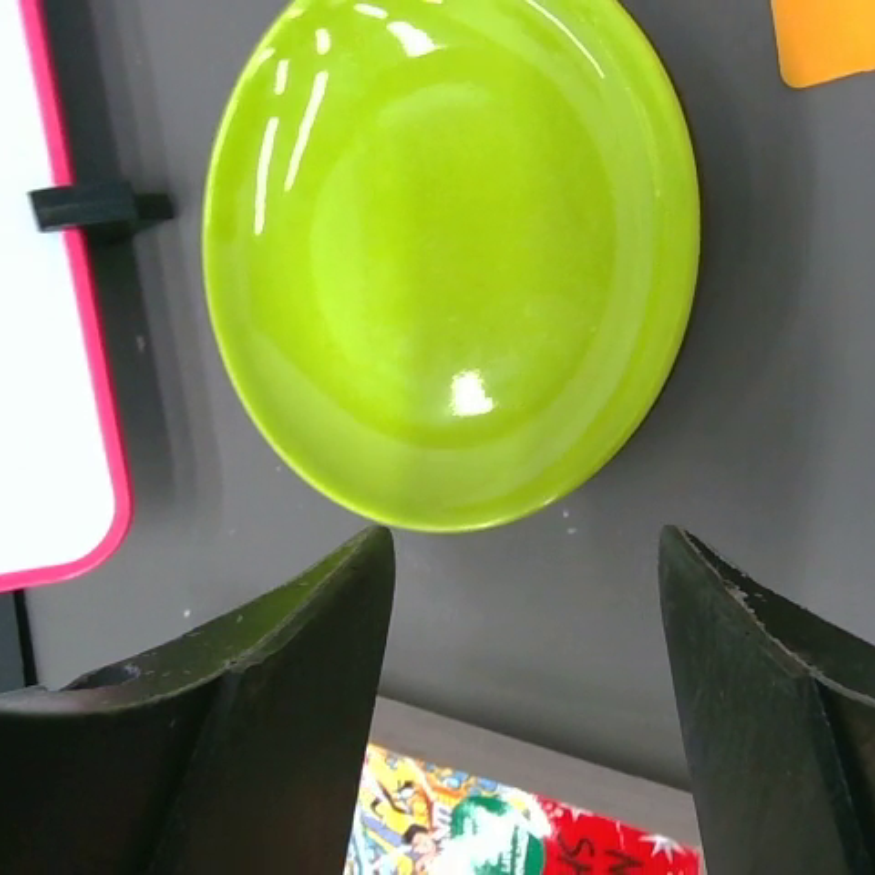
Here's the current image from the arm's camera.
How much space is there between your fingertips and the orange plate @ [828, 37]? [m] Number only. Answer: 0.140
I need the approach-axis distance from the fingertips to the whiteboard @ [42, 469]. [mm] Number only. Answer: 68
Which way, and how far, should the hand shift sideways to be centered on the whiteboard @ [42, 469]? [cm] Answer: left: 16.6
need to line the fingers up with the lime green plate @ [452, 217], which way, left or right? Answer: left
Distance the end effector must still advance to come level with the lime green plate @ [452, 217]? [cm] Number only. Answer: 9.7
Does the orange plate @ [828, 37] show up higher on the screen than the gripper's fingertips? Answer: yes
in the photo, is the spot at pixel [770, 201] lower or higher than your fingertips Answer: higher
